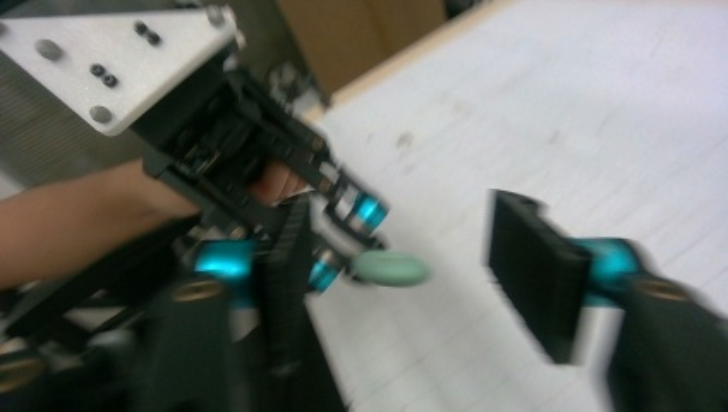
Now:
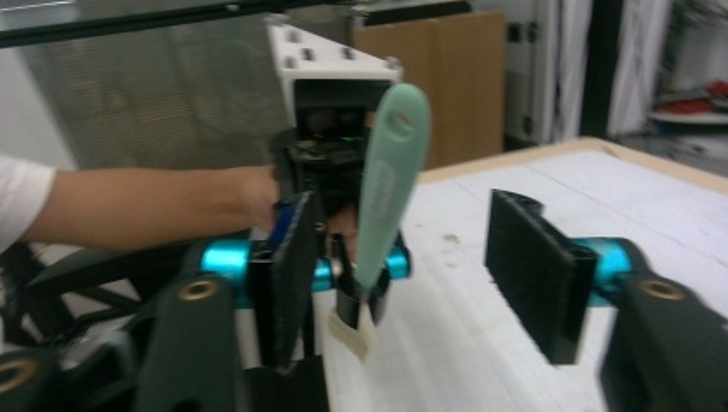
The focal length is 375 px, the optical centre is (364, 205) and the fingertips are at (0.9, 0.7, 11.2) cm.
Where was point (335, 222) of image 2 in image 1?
[264, 186]
